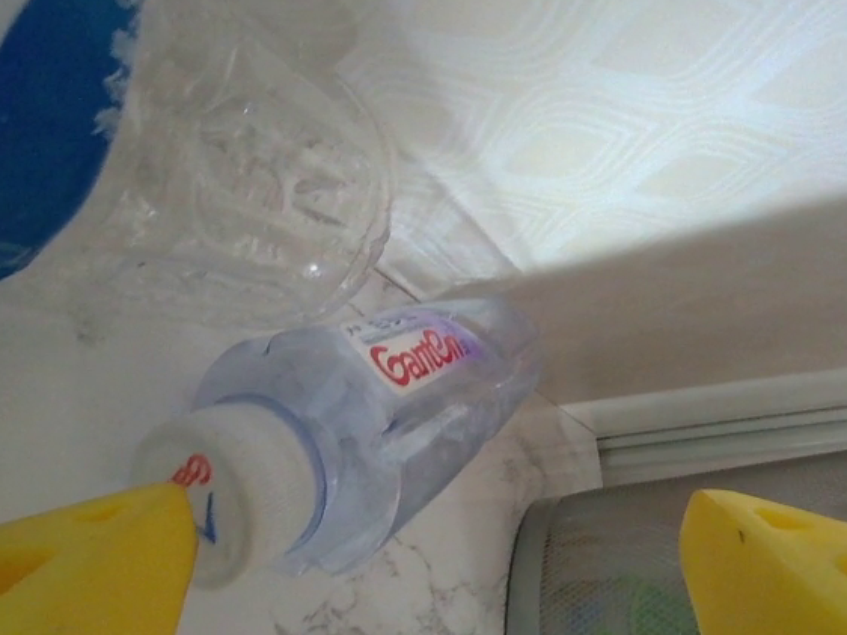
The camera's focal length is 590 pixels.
[request] After turning this image 90 degrees to the left, is the bin near (600,608) in the bottom or top half?
[a] bottom [b] top
[reply] b
[request] From the camera's view, if a tape measure were pulled out from the gripper to reach the blue label near (24,133), which way would it extend, left or right?
[a] right [b] left
[reply] b
